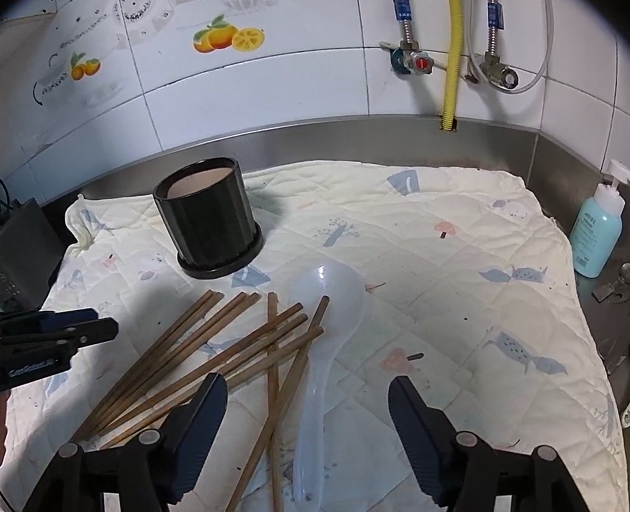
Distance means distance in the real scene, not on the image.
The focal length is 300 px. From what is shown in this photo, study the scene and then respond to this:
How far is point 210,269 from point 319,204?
0.596 feet

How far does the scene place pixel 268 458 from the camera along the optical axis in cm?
17.5

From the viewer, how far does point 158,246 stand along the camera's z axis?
1.323 feet

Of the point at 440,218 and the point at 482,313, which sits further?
the point at 440,218

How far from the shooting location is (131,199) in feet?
1.44

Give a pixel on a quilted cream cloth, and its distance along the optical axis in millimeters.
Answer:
[450,274], 295 millimeters

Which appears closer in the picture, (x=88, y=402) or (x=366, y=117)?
(x=88, y=402)

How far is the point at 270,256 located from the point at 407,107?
0.30 metres

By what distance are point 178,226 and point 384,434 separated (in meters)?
0.28

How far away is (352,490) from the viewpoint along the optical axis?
5.94 inches

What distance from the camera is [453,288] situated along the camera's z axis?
28.0cm

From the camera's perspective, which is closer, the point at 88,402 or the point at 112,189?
the point at 88,402

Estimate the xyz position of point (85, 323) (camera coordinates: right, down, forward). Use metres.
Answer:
(-0.173, 0.044, 0.171)

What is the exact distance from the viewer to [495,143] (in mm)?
402

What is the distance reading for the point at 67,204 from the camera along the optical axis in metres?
0.42

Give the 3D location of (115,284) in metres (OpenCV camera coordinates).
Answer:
(-0.281, 0.031, 0.351)

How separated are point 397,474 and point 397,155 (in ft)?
1.35

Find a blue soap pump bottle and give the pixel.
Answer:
[597, 235]

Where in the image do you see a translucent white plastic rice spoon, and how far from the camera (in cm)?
(322, 352), 24.2 cm

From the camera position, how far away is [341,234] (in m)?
0.36
